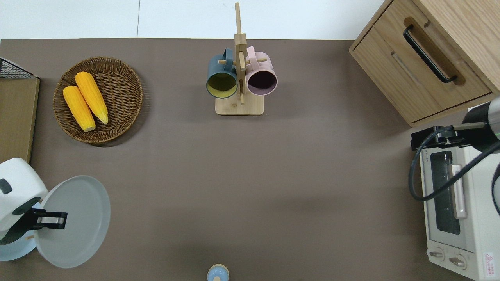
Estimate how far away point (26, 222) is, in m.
0.40
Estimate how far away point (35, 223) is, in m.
0.42
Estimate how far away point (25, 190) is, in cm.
35.1
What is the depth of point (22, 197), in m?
0.35
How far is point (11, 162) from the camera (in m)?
0.36
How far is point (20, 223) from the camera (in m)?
0.39
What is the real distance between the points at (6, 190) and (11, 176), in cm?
1.8
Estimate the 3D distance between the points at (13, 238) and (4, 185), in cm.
9.8
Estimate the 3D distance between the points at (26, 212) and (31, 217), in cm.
1.2
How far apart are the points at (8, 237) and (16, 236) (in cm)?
1.7
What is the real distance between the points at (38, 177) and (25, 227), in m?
0.09
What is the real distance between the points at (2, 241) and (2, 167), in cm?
10.8
